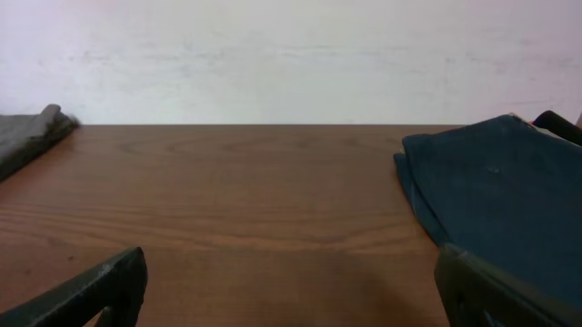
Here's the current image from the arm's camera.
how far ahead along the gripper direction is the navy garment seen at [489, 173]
Close to 27.5 centimeters.
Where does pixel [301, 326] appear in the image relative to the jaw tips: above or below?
Pixel [301, 326] appears below the jaw tips in the image.
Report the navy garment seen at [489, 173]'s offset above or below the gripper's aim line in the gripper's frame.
The gripper should go 10.3 centimeters down.
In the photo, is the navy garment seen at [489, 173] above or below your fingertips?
The navy garment seen at [489, 173] appears above the fingertips in the photo.
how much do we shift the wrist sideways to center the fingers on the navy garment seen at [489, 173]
Close to 26.3 centimeters to the right.
